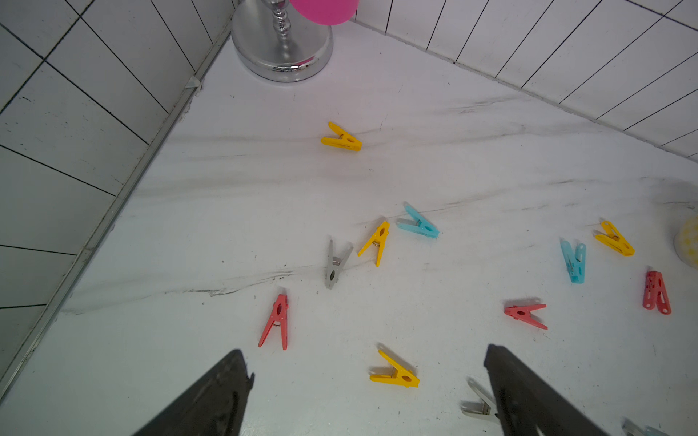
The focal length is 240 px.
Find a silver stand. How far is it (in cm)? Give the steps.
Location: (281, 57)
Opposite edges: (232, 41), (333, 41)
Size in the image = 333 - 232 = 101 px
True size ≈ 14.6 cm
Depth = focal length * true size / size in the image = 240 * 14.6 / 101 = 34.7 cm
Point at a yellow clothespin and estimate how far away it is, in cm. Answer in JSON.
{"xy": [398, 372], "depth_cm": 27.9}
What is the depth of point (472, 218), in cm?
35.2
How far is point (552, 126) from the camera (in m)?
0.413
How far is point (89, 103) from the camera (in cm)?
27.3
